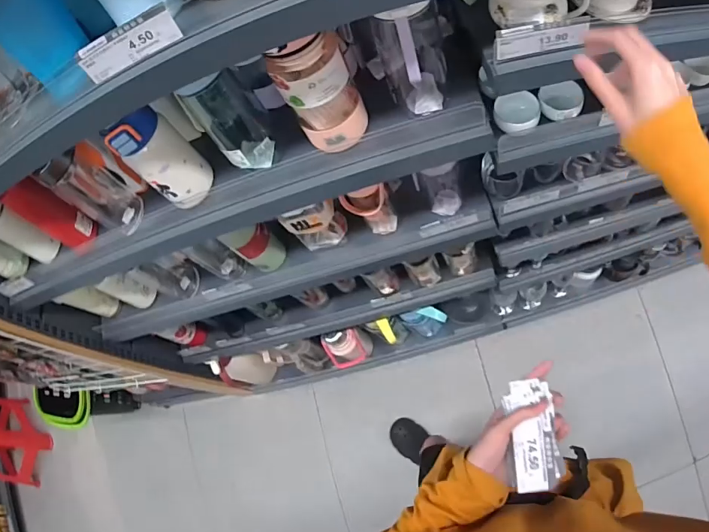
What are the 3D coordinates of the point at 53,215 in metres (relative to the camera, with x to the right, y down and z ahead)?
(-0.499, -0.067, 0.629)

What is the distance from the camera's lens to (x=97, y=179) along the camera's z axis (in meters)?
0.583

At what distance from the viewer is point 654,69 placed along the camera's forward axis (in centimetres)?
27.5

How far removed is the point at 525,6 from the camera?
1.236 feet

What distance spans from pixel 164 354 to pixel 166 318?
285 mm

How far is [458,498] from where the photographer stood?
405 millimetres

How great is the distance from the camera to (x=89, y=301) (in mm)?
837

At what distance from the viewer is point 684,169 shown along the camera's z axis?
273mm

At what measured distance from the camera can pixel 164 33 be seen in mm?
320

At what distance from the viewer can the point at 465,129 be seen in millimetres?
509

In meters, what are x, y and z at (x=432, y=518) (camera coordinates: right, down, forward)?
(0.065, 0.255, 0.410)

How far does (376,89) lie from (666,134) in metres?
0.384

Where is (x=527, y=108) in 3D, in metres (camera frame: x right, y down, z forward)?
(0.226, -0.212, 0.561)

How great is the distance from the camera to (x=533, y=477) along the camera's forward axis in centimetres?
40.6
